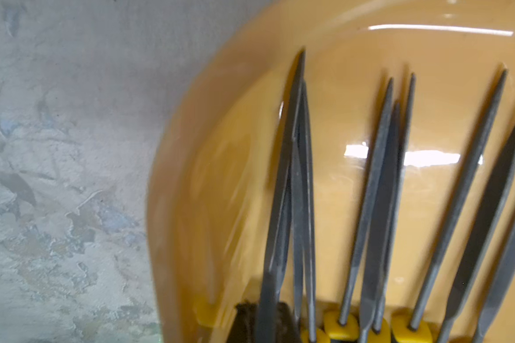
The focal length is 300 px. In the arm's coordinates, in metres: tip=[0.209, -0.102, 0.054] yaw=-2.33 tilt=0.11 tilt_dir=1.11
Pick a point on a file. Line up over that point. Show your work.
File: at (286, 176)
Going straight down, the gripper lands at: (277, 238)
Gap right in the image: about 0.003 m
Gap up in the image: about 0.029 m
Image right, in the arm's axes = (cos(yaw), sin(yaw)) = (cos(-2.33), sin(-2.33)) = (-0.688, -0.725)
Image up, in the arm's axes = (-sin(yaw), cos(yaw)) = (0.725, -0.688)
Move = gap right * image right + gap up * image up = 0.003 * (-0.688, -0.725) + 0.029 * (0.725, -0.688) = (0.019, -0.022) m
New position = tip + move = (0.209, -0.102) + (0.019, -0.022) = (0.228, -0.124) m
Length of the move = sqrt(0.019^2 + (-0.022)^2) = 0.029 m
Already lined up (within 0.02 m)? 0.029 >= 0.02, so no
